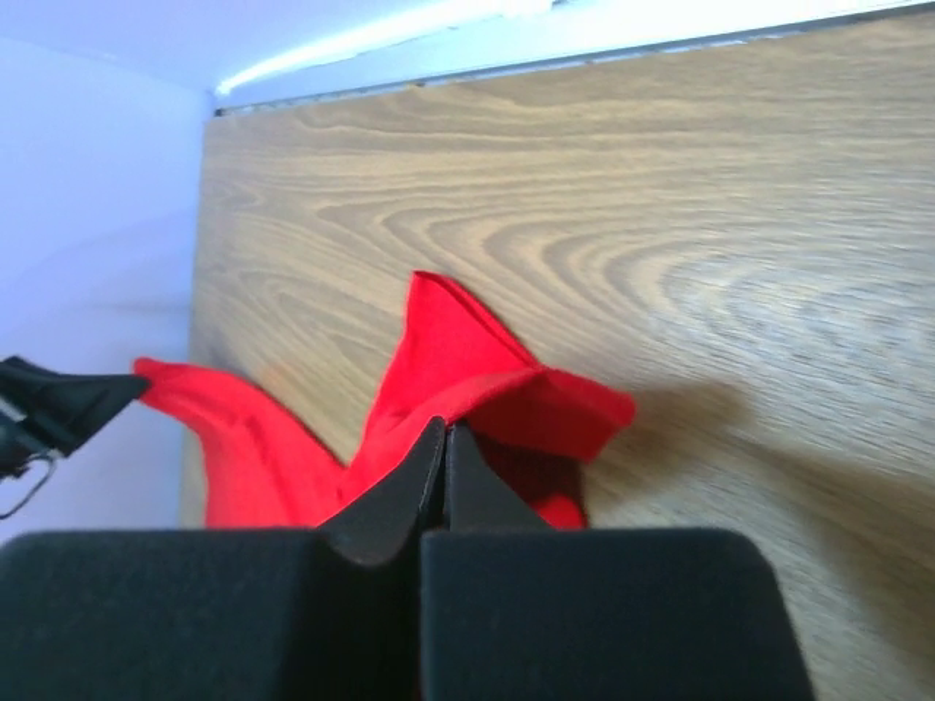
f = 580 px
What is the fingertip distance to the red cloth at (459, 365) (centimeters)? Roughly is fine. 9 cm
